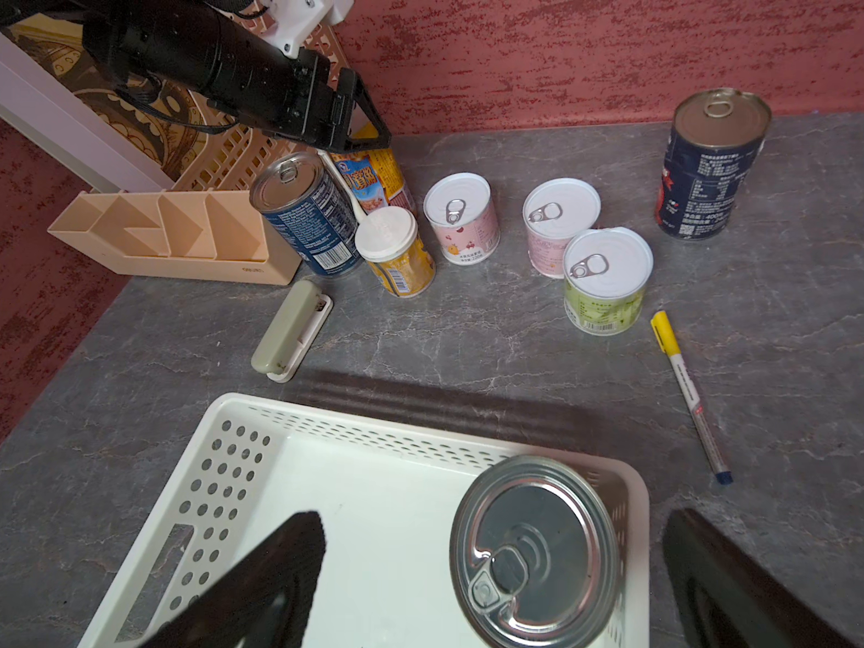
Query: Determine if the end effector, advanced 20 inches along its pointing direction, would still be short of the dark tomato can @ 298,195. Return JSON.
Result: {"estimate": false}
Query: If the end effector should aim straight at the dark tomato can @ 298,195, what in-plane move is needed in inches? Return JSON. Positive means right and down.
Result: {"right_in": -7.8, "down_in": -1.1}
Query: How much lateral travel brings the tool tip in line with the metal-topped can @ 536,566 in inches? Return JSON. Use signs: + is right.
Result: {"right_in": 0.9}
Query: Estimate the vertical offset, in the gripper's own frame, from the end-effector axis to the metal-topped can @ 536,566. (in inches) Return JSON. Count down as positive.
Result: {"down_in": 3.8}
